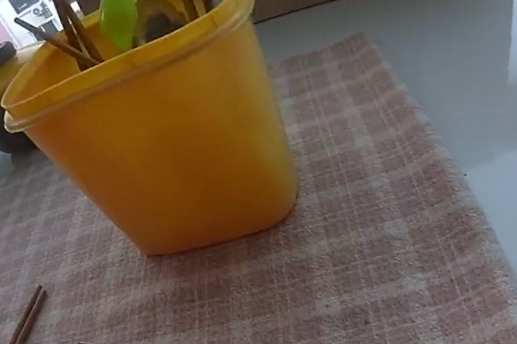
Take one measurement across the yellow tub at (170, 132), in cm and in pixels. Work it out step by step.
Real size ≈ 12.2 cm
Opposite edges: (53, 162), (271, 89)
Size in the image = √((271 - 53)² + (162 - 89)²) = 230 px
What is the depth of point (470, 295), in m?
0.195
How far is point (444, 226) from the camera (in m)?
0.226
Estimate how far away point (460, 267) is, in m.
0.207
